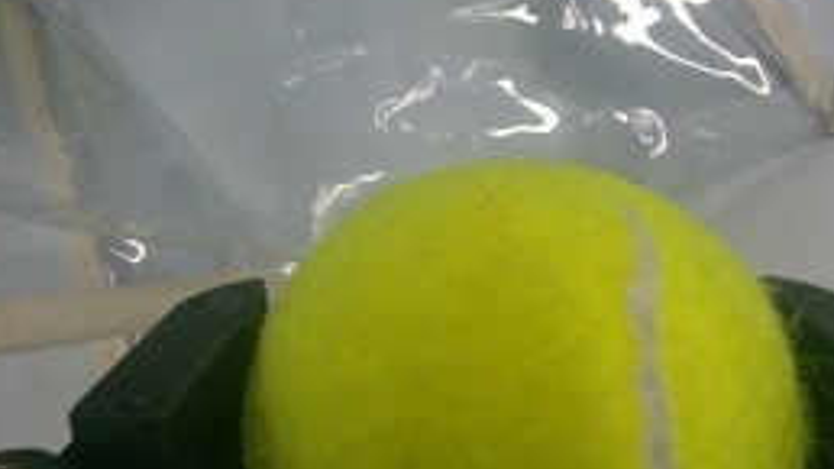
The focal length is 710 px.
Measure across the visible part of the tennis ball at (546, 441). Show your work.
Actual span ≈ 6.2 cm
Endpoints: (247, 441), (806, 441)
Apparent span = 806 - 247 = 559 px
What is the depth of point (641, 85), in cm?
23.8
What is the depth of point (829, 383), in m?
0.083
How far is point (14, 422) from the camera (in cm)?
20.9
